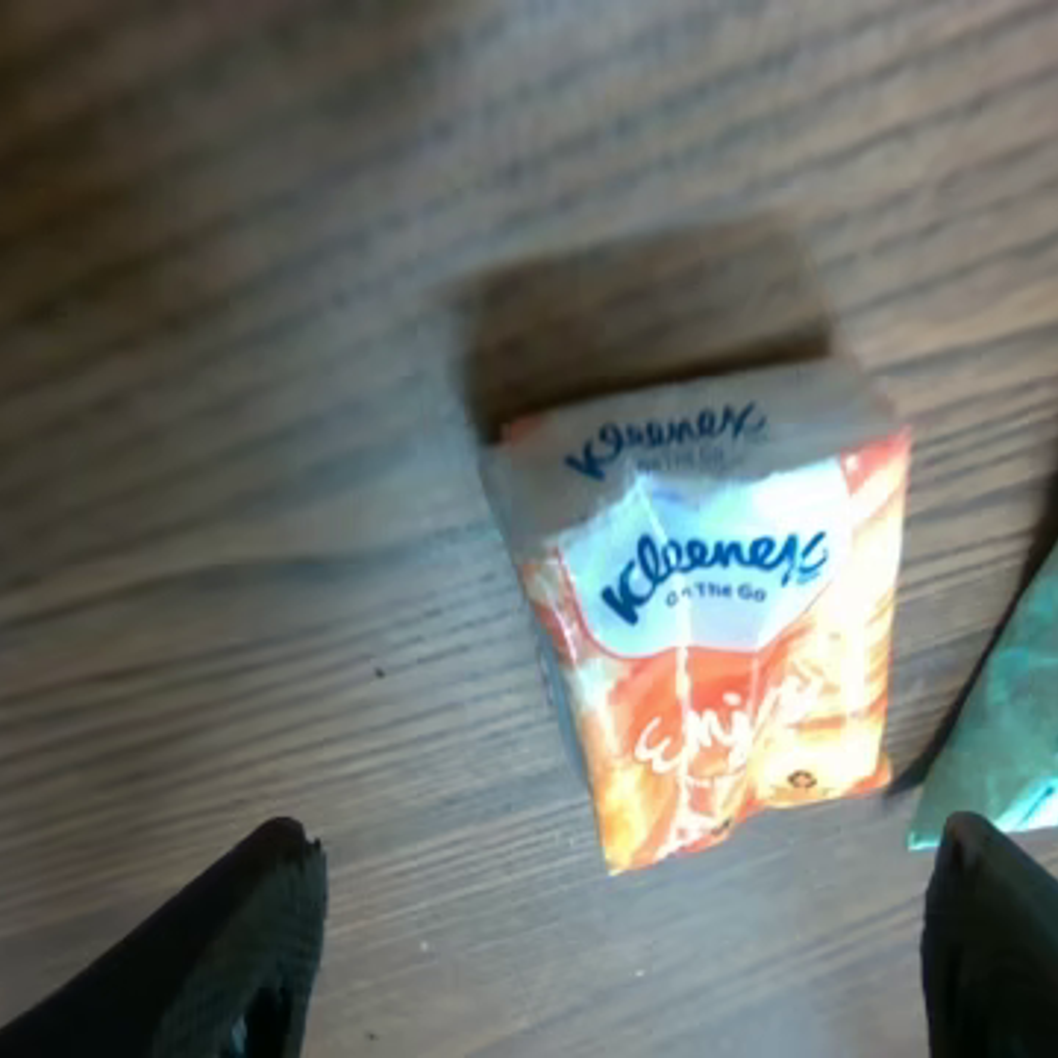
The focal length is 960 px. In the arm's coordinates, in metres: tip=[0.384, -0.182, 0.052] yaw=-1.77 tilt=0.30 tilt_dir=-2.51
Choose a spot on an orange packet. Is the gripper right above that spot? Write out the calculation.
Orange packet: at (700, 498)
Spot straight below the gripper: (543, 638)
Error right in the image ≈ 0.019 m
Error up in the image ≈ 0.019 m
Image right, in the arm's axes = (cos(yaw), sin(yaw)) = (cos(-1.77), sin(-1.77)) = (-0.198, -0.980)
Image up, in the arm's axes = (-sin(yaw), cos(yaw)) = (0.980, -0.198)
Move = error right × image right + error up × image up = 0.019 × (-0.198, -0.980) + 0.019 × (0.980, -0.198) = (0.015, -0.022) m
Target = tip + move = (0.384, -0.182) + (0.015, -0.022) = (0.399, -0.204) m
Distance to move = √(0.015² + (-0.022)²) = 0.027 m
Lined up (within 0.02 m)? 0.027 ≥ 0.02, so no
